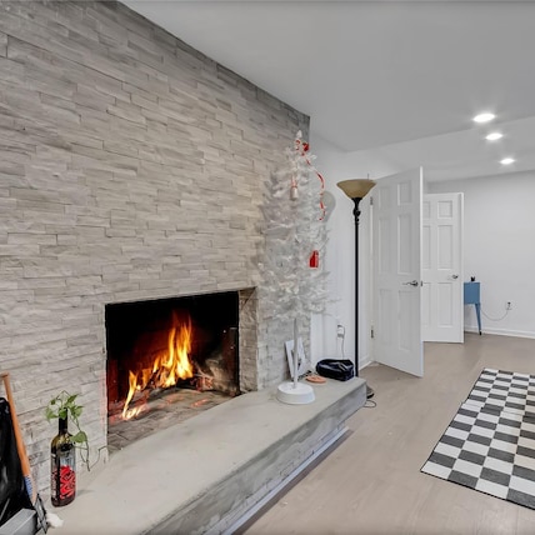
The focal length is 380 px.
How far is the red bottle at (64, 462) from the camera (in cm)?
135.1
